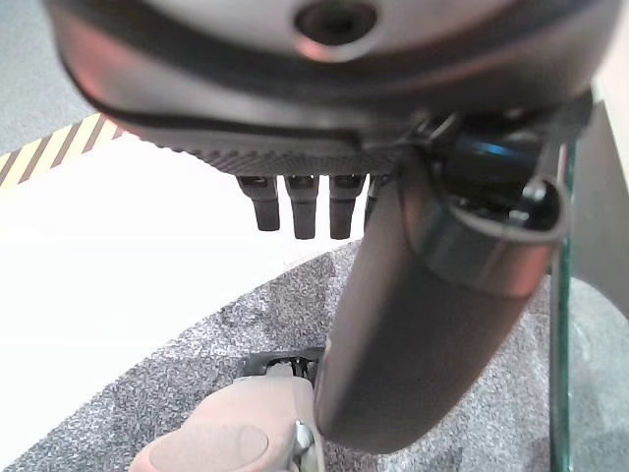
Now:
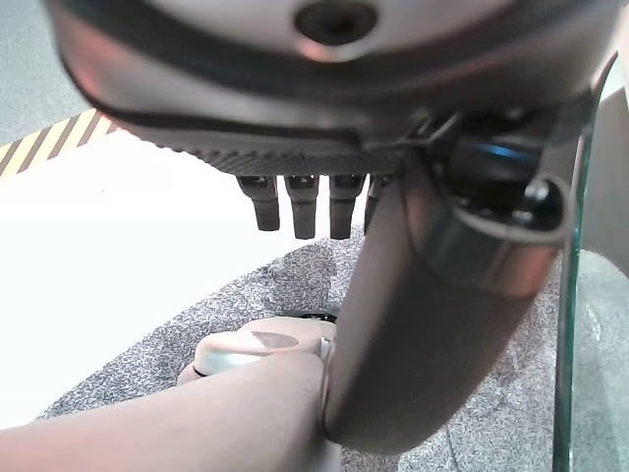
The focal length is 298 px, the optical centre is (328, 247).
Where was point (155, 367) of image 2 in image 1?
[107, 431]
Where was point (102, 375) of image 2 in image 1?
[47, 444]
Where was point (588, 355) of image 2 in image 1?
[580, 377]
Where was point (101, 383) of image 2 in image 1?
[46, 454]
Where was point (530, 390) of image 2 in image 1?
[523, 422]
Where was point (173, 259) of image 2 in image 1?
[125, 304]
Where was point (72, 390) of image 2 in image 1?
[16, 462]
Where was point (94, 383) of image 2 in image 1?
[38, 453]
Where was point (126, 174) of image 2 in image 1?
[71, 211]
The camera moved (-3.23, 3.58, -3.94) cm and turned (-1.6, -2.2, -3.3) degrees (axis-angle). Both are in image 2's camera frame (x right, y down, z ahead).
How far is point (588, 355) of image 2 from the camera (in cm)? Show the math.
Same point in image 1: (580, 377)
Lens distortion: small
With the camera's turn undone = (580, 377) rotated by (1.6, 2.2, 3.3) degrees = (589, 386)
Disparity in y = 386 − 355 = 31 px
Pixels from centre = 386 − 247 = 139 px
Depth = (focal length × move down − pixels from centre × move ahead) / disparity = (298 × 3.58 − 139 × (-3.94)) / 31 = (1066.84 − (-547.66)) / 31 = 1614.5 / 31 = 52.1 cm
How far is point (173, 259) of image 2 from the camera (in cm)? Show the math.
Same point in image 1: (125, 304)
Lens distortion: small
With the camera's turn undone = (125, 304) rotated by (1.6, 2.2, 3.3) degrees = (140, 283)
Disparity in x = 140 − 173 = -33 px
Pixels from centre = 140 − 328 = -188 px
Depth = (focal length × move right − pixels from centre × move ahead) / disparity = (298 × (-3.23) − (-188) × (-3.94)) / (-33) = (-962.54 − 740.72) / (-33) = -1703.26 / (-33) = 51.6 cm
